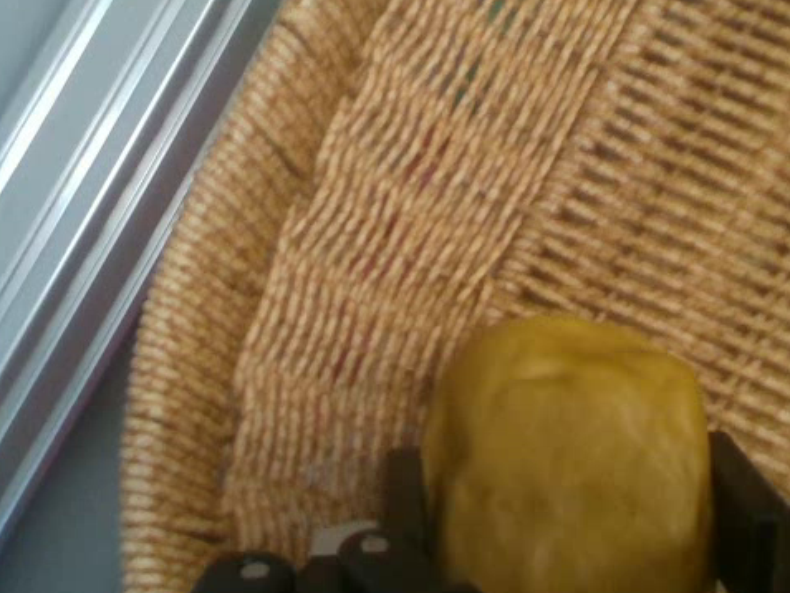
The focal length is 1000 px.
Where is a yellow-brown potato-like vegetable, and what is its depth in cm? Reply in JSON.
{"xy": [570, 466], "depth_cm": 15.6}
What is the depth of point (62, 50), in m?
0.38
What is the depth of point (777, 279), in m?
0.22
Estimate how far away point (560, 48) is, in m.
0.23
